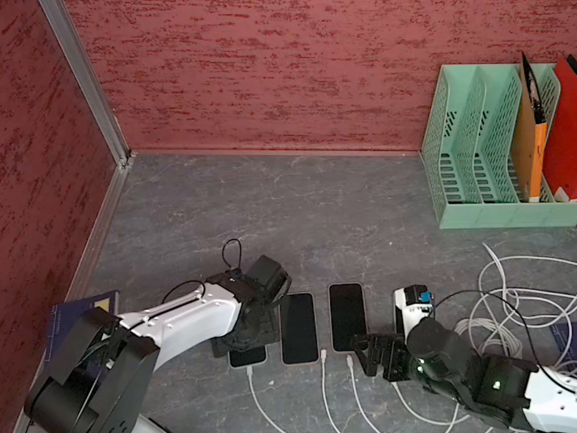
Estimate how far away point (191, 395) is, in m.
0.843
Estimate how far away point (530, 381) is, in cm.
57.1
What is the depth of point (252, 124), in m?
1.201
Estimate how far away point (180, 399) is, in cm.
83.7
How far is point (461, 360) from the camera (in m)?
0.600
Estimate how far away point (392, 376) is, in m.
0.699
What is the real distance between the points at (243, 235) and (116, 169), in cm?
45.8
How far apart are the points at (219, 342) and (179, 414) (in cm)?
15.9
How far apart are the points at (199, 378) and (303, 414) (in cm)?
20.6
